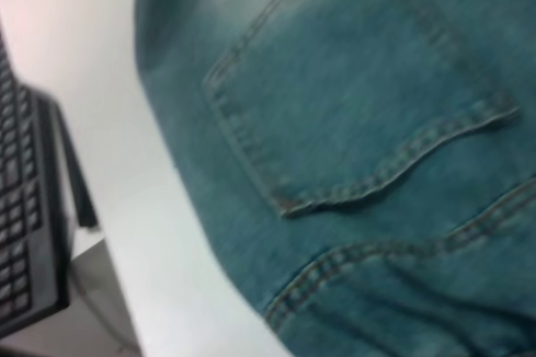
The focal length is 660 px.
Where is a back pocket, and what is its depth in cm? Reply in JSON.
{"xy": [348, 81], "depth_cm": 31.6}
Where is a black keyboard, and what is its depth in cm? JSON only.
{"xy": [23, 256], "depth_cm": 64.5}
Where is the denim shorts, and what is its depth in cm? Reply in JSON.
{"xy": [425, 147], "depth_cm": 28.4}
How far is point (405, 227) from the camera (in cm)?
27.3
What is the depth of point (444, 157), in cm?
28.0
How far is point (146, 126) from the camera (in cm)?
36.8
